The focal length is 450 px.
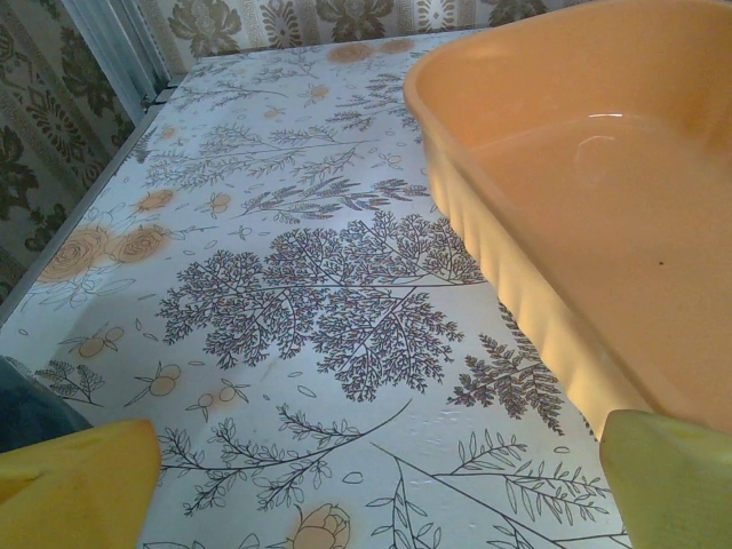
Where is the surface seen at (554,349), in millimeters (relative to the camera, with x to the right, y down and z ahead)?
(61, 24, 147)

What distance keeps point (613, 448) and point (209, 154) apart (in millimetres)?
291

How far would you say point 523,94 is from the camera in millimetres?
241

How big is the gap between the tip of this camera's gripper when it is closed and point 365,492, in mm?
68

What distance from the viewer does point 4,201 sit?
12.19 inches

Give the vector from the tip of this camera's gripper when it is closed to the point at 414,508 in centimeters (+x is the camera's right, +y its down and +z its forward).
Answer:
(1.3, 4.2, 5.1)

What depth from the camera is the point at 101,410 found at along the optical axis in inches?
7.23

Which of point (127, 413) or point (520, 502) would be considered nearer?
point (520, 502)

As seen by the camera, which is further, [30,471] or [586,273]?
[586,273]

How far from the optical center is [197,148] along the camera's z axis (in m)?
0.311

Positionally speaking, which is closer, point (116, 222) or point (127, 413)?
point (127, 413)

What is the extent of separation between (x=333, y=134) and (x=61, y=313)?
0.190 m

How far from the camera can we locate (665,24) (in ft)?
0.726

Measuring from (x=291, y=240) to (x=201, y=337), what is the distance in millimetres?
67

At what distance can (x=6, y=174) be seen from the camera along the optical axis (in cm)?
31.2

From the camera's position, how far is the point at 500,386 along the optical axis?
16.8cm

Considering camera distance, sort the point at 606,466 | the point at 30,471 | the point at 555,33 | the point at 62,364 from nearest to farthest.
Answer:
the point at 30,471
the point at 606,466
the point at 62,364
the point at 555,33

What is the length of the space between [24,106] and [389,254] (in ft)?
1.019

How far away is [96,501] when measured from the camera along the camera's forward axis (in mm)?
75

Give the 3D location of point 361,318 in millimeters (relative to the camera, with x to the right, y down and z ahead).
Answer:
(-3, 19, 197)

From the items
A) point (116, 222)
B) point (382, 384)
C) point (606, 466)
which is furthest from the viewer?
point (116, 222)

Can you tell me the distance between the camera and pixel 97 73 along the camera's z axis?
1.317 ft

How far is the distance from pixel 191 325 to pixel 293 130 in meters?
0.163

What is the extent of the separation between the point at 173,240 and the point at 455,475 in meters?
0.192

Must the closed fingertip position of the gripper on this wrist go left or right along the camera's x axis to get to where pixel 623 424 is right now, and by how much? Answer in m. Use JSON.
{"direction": "right", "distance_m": 0.047}

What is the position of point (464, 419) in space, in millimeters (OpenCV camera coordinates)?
(34, 52, 161)

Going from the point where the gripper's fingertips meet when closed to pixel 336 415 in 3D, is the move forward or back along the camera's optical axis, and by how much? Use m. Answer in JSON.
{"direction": "forward", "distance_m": 0.075}
